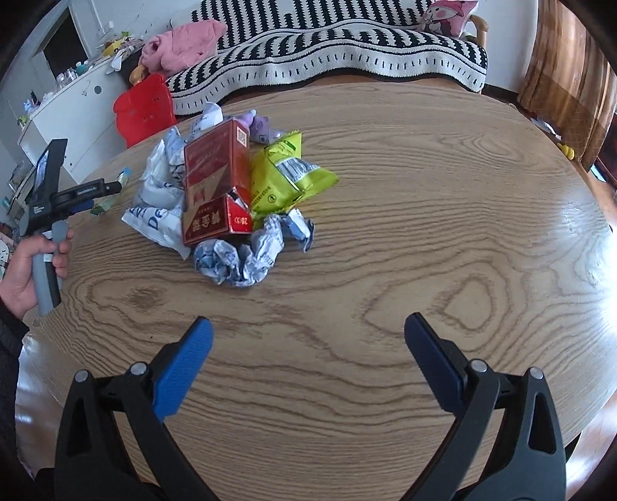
Note to self: check how much farther the spot at (450, 76) is from the camera than the spot at (443, 217). In meters, please. Round it. Digits only.

0.46

Estimate the distance between the camera and the spot at (201, 302). In meters, please. Round it. Digits only.

0.16

Estimate the camera's range to the yellow-green packet seen at (281, 177). In meters, please. Round it. Digits only.

0.16

Need depth of the spot at (202, 241) from the camera. In meters, please. Round it. Digits only.

0.15

what is distance of the red box seen at (216, 180) to the camera
In meters, please. Round it. Digits only.

0.15

Kindly provide the distance between the red box seen at (216, 180) and the spot at (324, 303). In meters, please. Round it. Digits only.

0.11

Compute the depth of the spot at (420, 253) in camera coordinates. In meters, please. Round it. Digits only.

0.15

